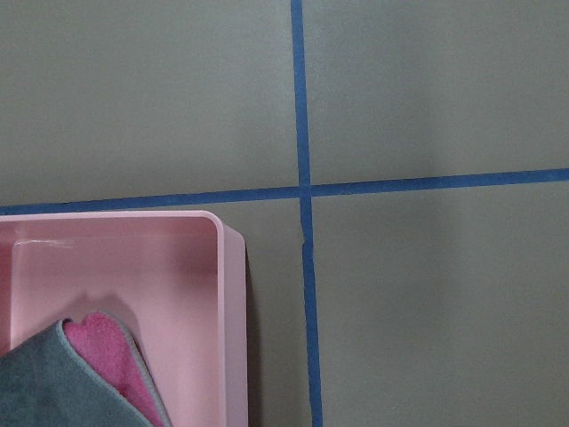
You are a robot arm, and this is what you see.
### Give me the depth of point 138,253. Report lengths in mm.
373 millimetres

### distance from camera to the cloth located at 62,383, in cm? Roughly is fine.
34 centimetres

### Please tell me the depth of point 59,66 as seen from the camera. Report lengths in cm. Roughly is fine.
40 centimetres

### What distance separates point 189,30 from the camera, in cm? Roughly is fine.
39 centimetres

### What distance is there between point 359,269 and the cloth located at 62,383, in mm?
265 millimetres

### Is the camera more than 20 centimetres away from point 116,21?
Yes

